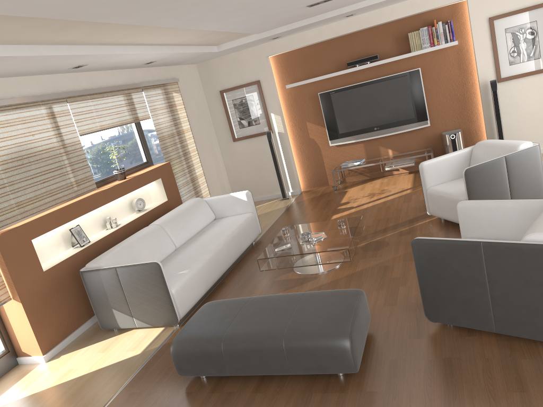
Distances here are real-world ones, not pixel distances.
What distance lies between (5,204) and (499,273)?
13.0 ft

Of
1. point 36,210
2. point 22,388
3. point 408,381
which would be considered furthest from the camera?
point 36,210

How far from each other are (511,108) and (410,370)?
5151mm

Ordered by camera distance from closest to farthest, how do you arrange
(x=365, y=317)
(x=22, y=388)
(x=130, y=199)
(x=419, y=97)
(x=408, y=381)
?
(x=408, y=381) < (x=365, y=317) < (x=22, y=388) < (x=130, y=199) < (x=419, y=97)

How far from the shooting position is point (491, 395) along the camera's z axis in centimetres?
247

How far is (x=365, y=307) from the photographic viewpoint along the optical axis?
3233 mm

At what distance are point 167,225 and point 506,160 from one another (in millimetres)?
3557

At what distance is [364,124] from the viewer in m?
7.50

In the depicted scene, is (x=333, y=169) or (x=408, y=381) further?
(x=333, y=169)

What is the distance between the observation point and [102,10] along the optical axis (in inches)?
114

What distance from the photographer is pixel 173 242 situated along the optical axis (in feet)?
17.2

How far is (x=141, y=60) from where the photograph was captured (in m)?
5.67

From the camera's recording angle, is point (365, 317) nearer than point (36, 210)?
Yes

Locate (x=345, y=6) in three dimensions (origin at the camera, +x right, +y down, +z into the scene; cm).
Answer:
(87, -233, 555)

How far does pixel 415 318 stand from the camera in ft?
11.0

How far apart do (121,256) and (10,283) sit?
37.5 inches

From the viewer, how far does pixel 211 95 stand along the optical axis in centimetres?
799

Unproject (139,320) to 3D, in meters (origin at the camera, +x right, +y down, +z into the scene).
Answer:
(-1.20, 1.06, 4.25)

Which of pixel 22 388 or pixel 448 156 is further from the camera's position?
pixel 448 156

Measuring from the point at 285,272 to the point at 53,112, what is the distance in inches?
114

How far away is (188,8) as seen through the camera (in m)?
3.46

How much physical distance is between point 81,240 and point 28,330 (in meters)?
1.09

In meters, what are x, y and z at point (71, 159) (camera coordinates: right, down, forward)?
(-2.11, -0.47, 4.96)
